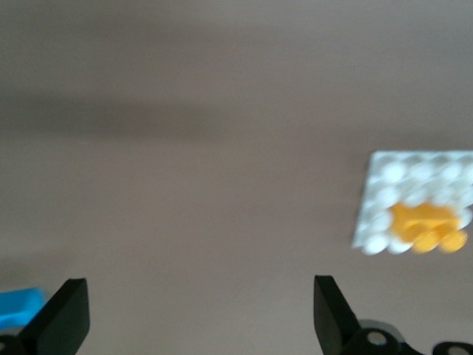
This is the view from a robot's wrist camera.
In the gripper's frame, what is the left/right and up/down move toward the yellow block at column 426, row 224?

22.3 centimetres right, 5.0 centimetres down

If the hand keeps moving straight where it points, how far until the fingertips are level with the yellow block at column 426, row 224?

approximately 23.9 centimetres

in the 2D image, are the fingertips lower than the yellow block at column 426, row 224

yes

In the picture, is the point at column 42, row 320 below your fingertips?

yes

